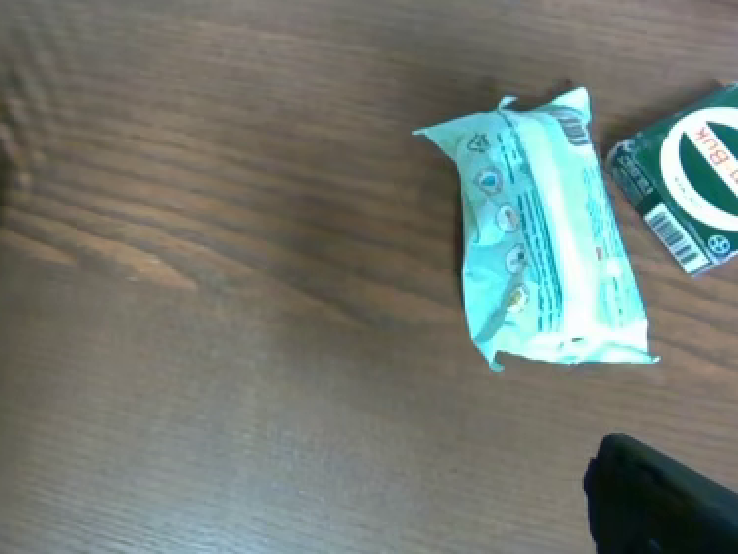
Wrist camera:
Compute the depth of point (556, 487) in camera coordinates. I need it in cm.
28.1 cm.
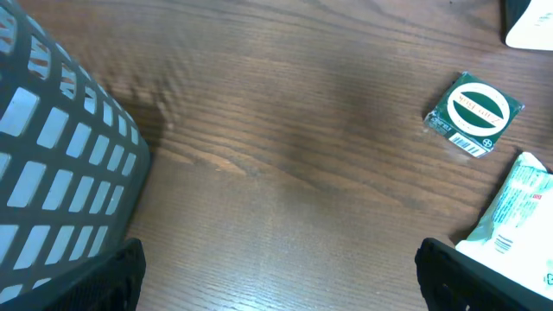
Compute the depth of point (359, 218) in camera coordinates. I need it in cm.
27.9 cm.
